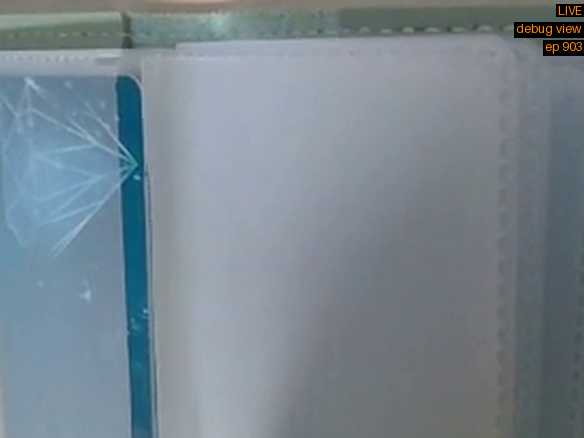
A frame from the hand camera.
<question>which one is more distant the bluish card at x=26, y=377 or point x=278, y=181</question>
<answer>the bluish card at x=26, y=377</answer>
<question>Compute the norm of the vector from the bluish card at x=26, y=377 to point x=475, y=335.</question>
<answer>approx. 3.4 in</answer>
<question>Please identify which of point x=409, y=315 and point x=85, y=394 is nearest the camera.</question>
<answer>point x=409, y=315</answer>
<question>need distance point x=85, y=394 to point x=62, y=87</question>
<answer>approx. 1.8 in</answer>
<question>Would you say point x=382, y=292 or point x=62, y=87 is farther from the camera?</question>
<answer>point x=62, y=87</answer>
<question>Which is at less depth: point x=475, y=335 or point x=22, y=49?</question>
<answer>point x=475, y=335</answer>
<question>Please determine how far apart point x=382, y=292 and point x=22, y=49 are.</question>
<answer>approx. 3.1 in</answer>
